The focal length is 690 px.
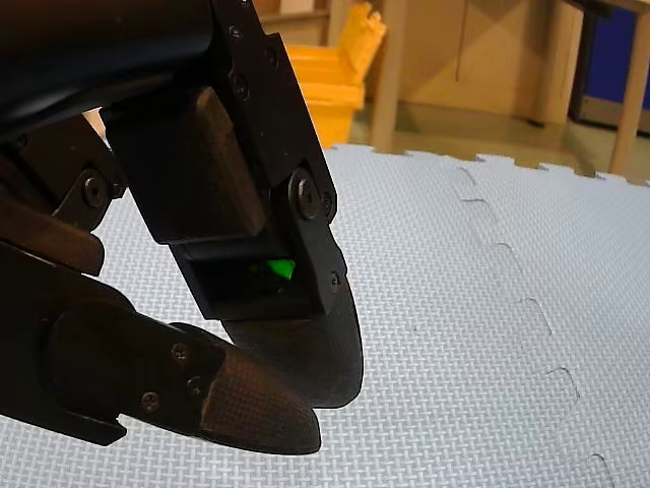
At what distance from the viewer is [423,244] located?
39.1 centimetres

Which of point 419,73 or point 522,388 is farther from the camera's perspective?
point 419,73

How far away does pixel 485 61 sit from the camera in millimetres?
2833

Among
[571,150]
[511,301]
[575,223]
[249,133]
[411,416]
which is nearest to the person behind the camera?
[249,133]

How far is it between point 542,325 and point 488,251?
0.07m

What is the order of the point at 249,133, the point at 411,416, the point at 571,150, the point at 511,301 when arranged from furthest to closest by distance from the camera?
the point at 571,150, the point at 511,301, the point at 411,416, the point at 249,133

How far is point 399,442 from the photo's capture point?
0.26m

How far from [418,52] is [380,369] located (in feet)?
9.23

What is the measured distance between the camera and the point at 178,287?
0.35 metres

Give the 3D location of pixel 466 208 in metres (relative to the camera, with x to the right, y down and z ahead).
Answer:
(0.124, -0.047, 0.431)

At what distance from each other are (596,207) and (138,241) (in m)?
0.31

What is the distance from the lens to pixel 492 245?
0.39 meters

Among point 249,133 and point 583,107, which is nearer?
point 249,133

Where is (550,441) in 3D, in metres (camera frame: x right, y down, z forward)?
(0.117, 0.067, 0.263)

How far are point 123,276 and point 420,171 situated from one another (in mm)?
227

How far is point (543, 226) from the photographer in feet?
1.37

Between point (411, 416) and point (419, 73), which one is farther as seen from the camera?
point (419, 73)

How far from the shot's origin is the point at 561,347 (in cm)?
31.5

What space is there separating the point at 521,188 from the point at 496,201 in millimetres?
36

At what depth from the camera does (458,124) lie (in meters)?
2.78

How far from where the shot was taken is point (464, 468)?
25.3 cm

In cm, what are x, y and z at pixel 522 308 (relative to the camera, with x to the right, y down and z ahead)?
(13.0, 1.3, 34.2)

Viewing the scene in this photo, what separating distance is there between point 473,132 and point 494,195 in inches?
96.10
